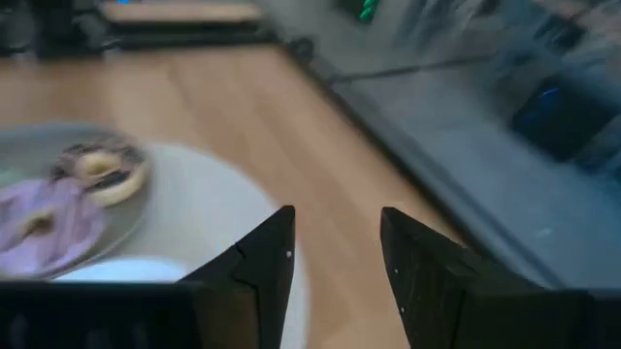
If the left and right halves of the photo were swapped, would the chocolate donut at pixel (104, 163) end up in the left half?
no
If this photo were printed and then turned round through a half circle, which side would the white plate at pixel (128, 269) be on, left or right?
right
From the camera's view, to which side is the gripper displaced from the pink donut at pixel (52, 223), left or right?
right
